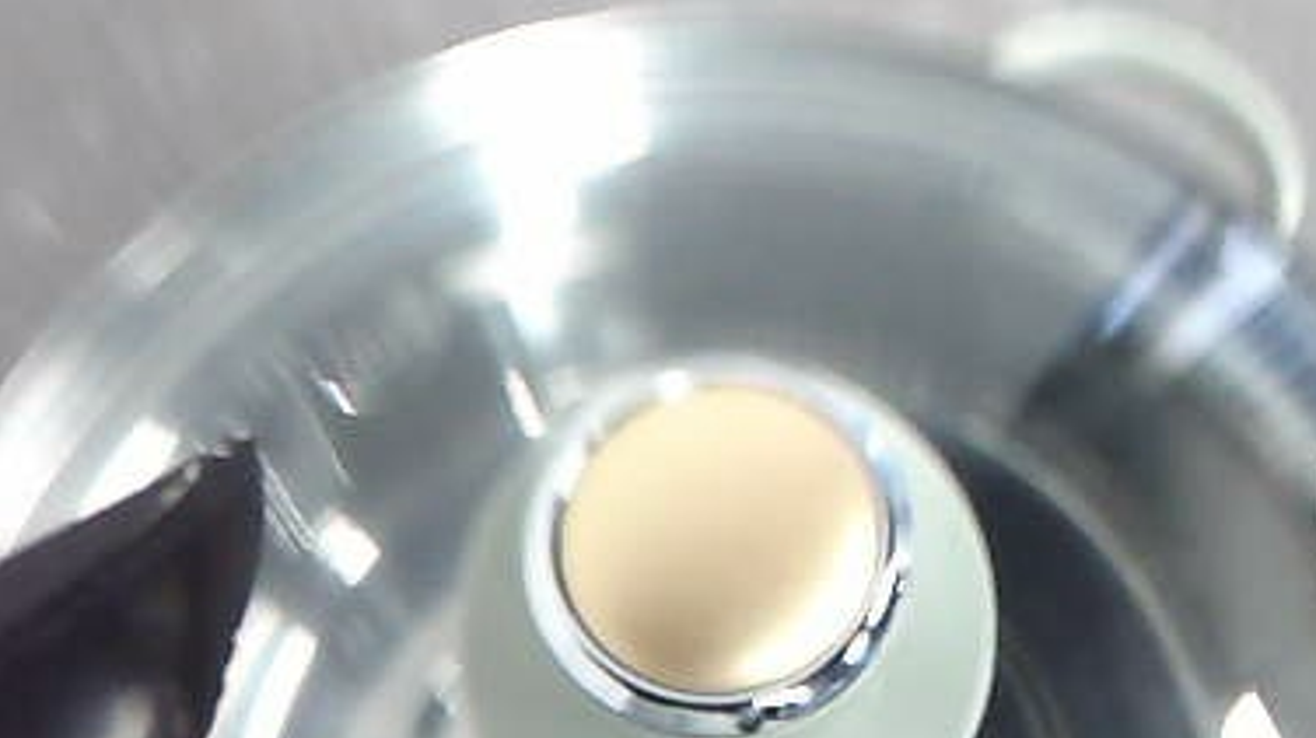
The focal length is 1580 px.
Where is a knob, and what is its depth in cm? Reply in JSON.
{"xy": [726, 634], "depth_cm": 18.4}
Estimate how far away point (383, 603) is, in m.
0.302
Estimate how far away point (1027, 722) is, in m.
0.328
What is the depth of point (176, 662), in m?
0.115
